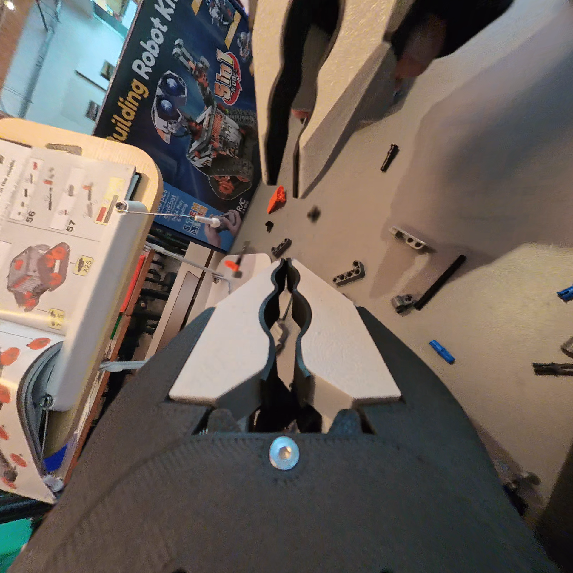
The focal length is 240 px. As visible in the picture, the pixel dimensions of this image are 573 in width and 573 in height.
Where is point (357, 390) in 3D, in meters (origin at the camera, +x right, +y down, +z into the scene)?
(0.019, 0.028, 0.065)

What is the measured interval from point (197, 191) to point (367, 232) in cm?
27.8

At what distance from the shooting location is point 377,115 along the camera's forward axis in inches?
5.06

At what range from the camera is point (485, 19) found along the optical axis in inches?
3.69

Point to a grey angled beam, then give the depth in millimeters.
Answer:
(349, 274), 228 millimeters

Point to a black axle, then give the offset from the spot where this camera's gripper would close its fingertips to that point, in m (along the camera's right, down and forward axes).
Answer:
(440, 283), offset (0.108, 0.014, 0.018)

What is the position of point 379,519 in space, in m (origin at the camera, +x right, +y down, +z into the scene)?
(0.016, 0.040, 0.041)

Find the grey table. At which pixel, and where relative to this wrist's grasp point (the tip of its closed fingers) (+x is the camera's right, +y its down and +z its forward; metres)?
(465, 155), offset (0.138, -0.086, 0.034)

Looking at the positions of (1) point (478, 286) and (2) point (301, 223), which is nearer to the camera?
(1) point (478, 286)

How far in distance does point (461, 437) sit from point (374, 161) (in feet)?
0.854

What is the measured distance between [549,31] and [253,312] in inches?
11.08

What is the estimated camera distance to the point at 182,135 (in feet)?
1.118

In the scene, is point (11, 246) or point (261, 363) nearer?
point (261, 363)

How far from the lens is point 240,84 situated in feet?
1.175

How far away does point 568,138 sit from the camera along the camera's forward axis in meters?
0.145

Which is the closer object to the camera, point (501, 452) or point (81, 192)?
point (501, 452)

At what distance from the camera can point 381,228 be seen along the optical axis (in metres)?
0.221

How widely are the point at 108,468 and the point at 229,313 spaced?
52 mm

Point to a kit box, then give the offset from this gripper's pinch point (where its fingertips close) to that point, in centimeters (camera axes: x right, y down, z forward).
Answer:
(192,108), offset (-13.2, -23.3, 18.5)

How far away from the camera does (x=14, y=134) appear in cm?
27.2

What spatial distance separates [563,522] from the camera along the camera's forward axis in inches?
3.95
